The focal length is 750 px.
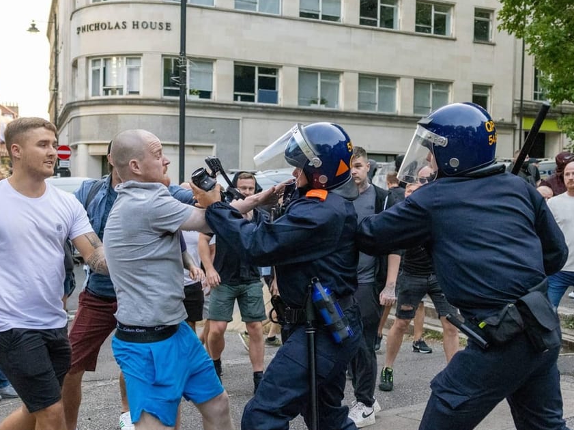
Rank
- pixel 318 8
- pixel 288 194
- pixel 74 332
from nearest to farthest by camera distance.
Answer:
pixel 288 194 → pixel 74 332 → pixel 318 8

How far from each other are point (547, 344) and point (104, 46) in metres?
26.8

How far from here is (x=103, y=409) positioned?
5.79 meters

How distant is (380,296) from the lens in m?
5.99

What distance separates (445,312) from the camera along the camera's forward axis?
6.53m

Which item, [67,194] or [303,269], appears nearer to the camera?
[303,269]

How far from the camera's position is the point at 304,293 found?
342 centimetres

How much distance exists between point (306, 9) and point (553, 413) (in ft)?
90.9

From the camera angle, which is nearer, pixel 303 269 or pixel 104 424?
pixel 303 269

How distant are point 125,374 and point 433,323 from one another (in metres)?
6.55

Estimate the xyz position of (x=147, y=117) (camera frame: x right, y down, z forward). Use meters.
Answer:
(-5.10, -3.54, 27.16)

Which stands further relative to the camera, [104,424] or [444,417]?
[104,424]

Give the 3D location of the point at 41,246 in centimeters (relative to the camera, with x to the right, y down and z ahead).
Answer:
(-128, 16, 386)

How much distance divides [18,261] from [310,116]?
2598 cm

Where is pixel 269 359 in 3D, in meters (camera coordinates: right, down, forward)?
(-0.18, 1.50, 7.72)

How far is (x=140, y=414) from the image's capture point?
3453 mm

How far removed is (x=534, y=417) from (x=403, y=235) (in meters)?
0.99

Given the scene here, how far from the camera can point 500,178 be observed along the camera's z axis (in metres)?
3.28

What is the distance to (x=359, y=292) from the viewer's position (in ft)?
19.0

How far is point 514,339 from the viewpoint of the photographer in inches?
123

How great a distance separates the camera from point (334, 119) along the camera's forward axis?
1176 inches

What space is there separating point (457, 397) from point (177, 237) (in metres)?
1.51

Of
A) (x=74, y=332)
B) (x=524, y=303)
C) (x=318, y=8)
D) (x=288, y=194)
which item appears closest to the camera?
(x=524, y=303)
